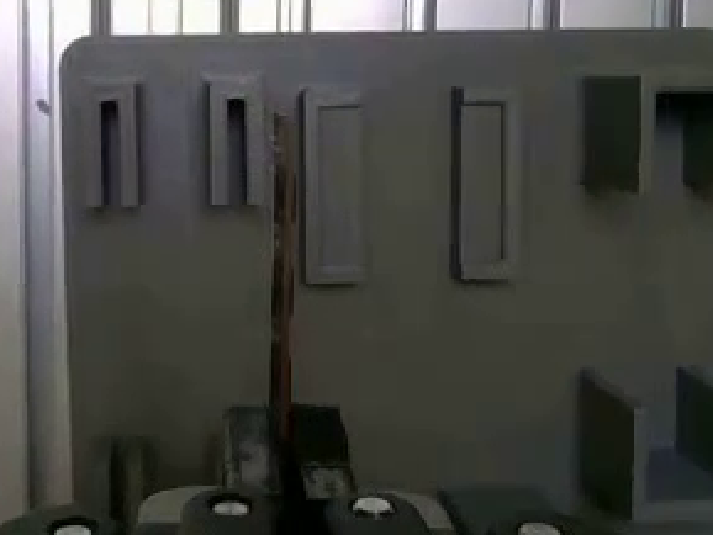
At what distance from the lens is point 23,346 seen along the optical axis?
0.30 m

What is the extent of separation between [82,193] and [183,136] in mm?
35

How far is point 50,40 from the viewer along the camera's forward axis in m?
0.28

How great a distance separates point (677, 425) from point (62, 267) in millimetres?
200

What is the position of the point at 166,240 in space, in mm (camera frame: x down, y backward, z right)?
(-8, -293, -58)

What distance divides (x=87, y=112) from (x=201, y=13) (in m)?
0.05

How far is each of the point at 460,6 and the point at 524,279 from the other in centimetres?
8.7

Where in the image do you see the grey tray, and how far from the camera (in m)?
[398, 363], 0.313 m

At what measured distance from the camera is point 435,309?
0.31m

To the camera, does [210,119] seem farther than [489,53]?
No

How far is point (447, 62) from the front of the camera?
29.8 centimetres

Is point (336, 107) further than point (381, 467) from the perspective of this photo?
No

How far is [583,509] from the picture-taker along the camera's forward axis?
33.1 cm

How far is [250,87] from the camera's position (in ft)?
0.90

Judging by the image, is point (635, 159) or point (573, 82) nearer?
point (635, 159)

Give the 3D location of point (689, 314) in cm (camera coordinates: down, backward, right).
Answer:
(1.4, -32.9, 10.3)

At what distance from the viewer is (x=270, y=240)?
29.8 cm

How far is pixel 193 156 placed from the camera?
0.947 feet
